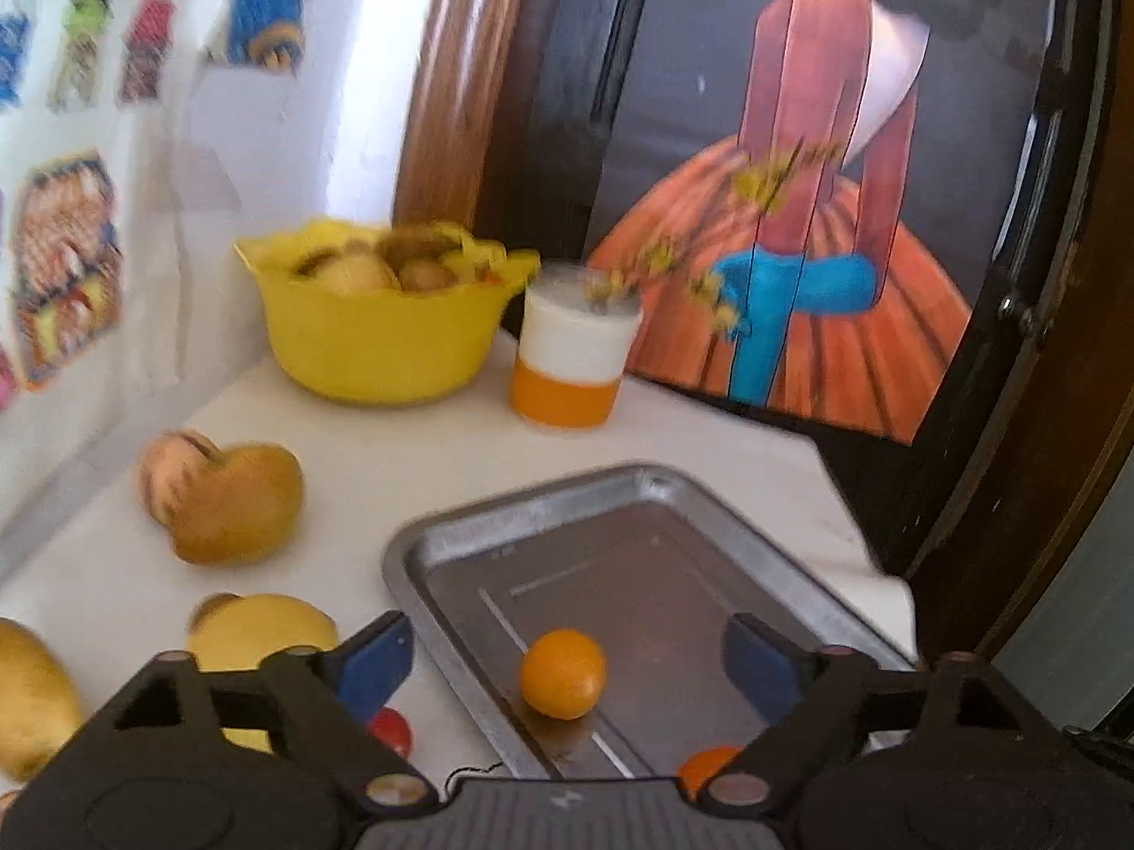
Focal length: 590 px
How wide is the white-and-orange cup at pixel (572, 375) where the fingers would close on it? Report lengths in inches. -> Looks like 2.9 inches.
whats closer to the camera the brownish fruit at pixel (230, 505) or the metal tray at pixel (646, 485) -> the brownish fruit
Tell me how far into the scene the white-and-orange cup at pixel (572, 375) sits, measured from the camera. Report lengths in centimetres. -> The camera is 38.1 centimetres from the white-and-orange cup at pixel (572, 375).
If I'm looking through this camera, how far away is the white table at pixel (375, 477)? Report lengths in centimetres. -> About 31.9 centimetres.
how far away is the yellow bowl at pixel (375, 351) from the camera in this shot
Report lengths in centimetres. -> About 33.1 centimetres from the camera.
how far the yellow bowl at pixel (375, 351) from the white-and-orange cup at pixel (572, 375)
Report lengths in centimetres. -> It's about 12.8 centimetres.
